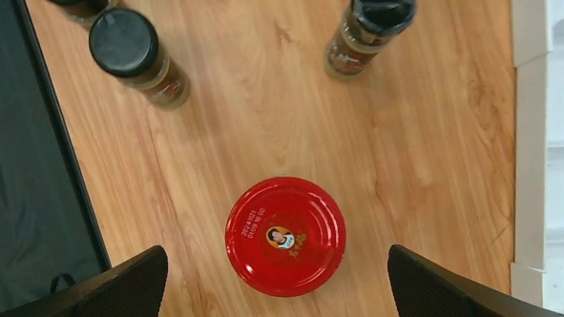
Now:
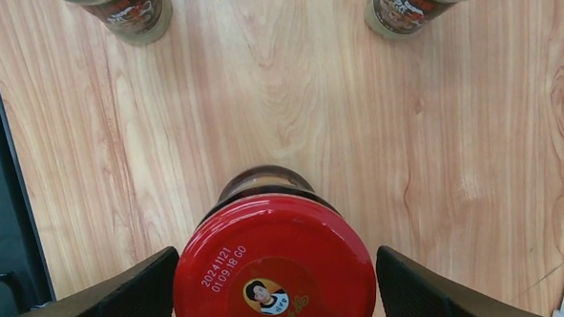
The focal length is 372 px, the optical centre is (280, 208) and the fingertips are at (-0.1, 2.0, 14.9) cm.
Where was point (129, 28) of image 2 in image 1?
[165, 99]
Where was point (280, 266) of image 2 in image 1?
[286, 218]
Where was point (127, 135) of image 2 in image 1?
[167, 173]
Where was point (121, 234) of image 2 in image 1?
[169, 247]
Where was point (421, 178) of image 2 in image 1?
[386, 174]
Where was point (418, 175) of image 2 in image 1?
[383, 172]
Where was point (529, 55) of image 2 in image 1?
[446, 76]
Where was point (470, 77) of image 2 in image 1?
[407, 97]
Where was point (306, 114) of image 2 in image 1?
[294, 140]
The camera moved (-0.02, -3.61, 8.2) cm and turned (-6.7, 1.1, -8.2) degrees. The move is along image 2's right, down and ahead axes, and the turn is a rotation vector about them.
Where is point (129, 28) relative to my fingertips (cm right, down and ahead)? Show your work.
Match in image 1: (165, 99)
Lens distortion: small
Without the rotation = (165, 99) rotated by (6.7, -1.1, 8.2) degrees = (173, 32)
Parallax in x = 173 − 129 = 44 px
Pixels from centre = 173 − 280 = -107 px
Depth = (focal length × move right − pixels from centre × move ahead) ÷ parallax = (372 × (-0.02) − (-107) × 8.2) ÷ 44 = (-7.44 − (-877.4)) ÷ 44 = 869.96 ÷ 44 = 19.8 cm
Right of the camera ≈ -8.2 cm
Down from the camera ≈ -9.7 cm
Offset = (right, down, depth) − fingertips = (-8.2, -9.7, 19.8) − (-0.1, 2.0, 14.9) = (-8.1, -11.7, 4.9) cm
If I closed now, would that point be between the fingertips? no
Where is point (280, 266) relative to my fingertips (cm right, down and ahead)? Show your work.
Match in image 1: (286, 218)
Lens distortion: small
Without the rotation = (286, 218) rotated by (6.7, -1.1, 8.2) degrees = (281, 175)
Parallax in y = 175 − 266 = -91 px
Pixels from centre = 175 − 208 = -33 px
Depth = (focal length × move down − pixels from centre × move ahead) ÷ parallax = (372 × (-3.61) − (-33) × 8.2) ÷ (-91) = (-1342.92 − (-270.6)) ÷ (-91) = -1072.32 ÷ (-91) = 11.8 cm
Right of the camera = (x − centre x) × depth ÷ focal length = (280 − 280) × 11.8 ÷ 372 = 0.0 cm
Down from the camera = (y − centre y) × depth ÷ focal length = (266 − 208) × 11.8 ÷ 372 = 1.8 cm
Offset = (right, down, depth) − fingertips = (0.0, 1.8, 11.8) − (-0.1, 2.0, 14.9) = (0.1, -0.2, -3.1) cm
If I closed now, would that point be between the fingertips? no
